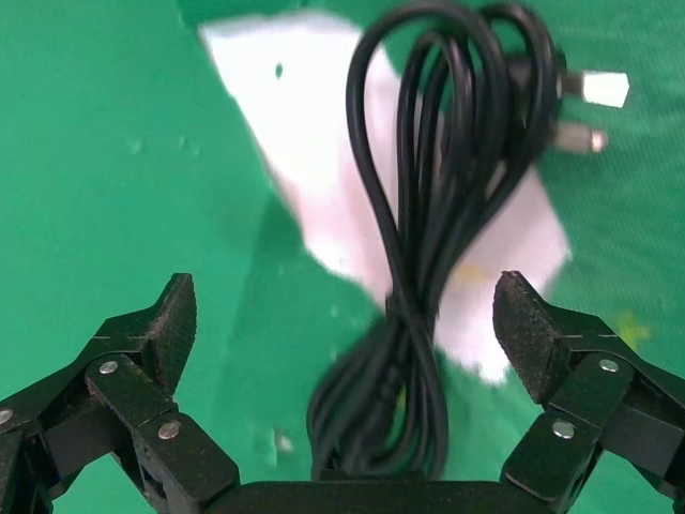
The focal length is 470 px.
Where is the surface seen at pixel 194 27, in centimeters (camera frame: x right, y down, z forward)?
(-5.8, -9.0, 18.0)

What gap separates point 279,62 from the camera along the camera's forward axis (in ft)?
0.578

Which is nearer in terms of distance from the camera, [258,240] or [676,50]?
[676,50]

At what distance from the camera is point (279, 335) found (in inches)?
8.29

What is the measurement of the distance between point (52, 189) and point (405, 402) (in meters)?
0.193

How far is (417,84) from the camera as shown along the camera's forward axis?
0.163 meters

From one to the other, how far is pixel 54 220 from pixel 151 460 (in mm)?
188

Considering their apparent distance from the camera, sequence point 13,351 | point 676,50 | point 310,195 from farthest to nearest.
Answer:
point 13,351 → point 310,195 → point 676,50

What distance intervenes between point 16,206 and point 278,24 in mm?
164

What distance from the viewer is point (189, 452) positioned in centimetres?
7.9

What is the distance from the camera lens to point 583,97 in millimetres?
156

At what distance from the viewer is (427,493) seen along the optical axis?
7.1cm

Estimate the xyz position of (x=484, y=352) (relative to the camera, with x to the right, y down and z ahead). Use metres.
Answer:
(0.057, 0.039, 0.190)

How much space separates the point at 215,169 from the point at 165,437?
0.442 ft

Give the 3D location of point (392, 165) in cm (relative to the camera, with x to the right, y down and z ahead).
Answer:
(1.9, -3.5, 17.8)

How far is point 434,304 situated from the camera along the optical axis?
0.179m

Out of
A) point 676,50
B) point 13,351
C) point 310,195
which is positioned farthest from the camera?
point 13,351

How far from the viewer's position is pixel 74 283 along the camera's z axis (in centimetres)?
23.2

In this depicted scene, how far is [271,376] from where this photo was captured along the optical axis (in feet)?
0.716

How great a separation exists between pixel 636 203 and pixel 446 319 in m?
0.077

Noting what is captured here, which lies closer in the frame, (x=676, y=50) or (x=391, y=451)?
(x=676, y=50)

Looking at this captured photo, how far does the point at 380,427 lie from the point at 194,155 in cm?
14.0

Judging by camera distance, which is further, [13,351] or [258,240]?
[13,351]
